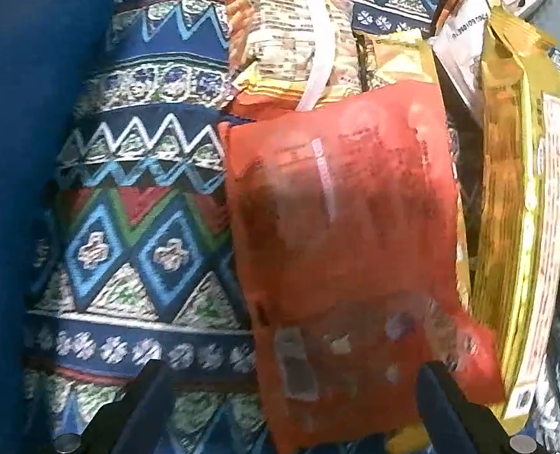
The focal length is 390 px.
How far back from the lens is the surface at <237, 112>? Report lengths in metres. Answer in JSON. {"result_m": 0.183}
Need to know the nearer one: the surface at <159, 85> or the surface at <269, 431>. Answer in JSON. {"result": "surface at <269, 431>"}
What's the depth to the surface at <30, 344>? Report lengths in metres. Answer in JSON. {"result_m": 0.152}
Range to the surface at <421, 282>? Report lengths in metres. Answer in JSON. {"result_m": 0.137}
